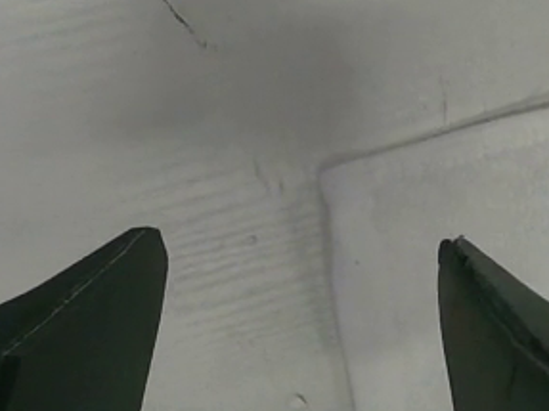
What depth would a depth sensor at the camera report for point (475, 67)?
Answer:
19.3 cm
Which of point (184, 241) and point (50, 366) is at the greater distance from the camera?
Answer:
point (184, 241)
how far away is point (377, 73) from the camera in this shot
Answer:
19.3 cm
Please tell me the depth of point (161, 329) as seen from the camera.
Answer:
21.9 cm
